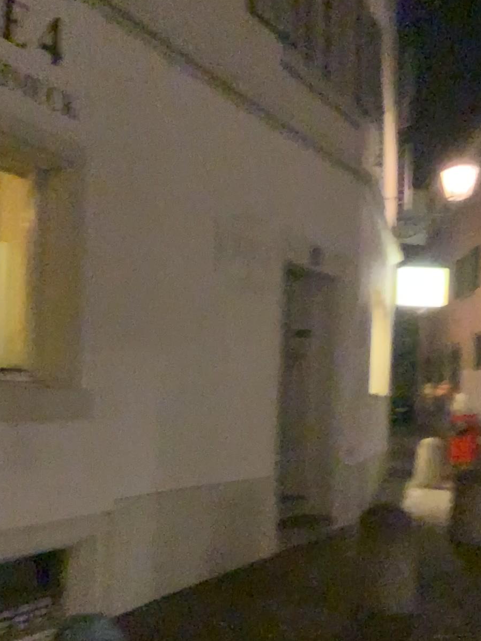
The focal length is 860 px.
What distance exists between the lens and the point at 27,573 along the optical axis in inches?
179

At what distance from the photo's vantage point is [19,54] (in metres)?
4.41

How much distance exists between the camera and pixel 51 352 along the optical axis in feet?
15.5

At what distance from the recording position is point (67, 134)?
470 centimetres

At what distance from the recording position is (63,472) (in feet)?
15.4

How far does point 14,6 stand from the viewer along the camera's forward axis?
14.4 ft

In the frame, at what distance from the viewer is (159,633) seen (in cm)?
475

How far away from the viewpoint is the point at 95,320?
4.90 m
